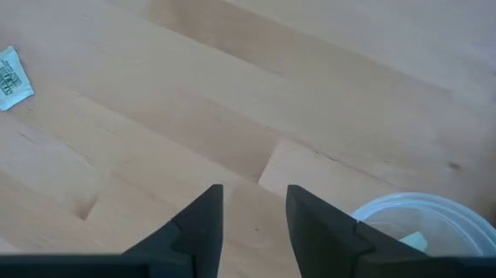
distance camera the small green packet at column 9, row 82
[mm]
270
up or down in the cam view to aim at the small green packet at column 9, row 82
up
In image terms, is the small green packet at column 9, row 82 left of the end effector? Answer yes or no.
yes
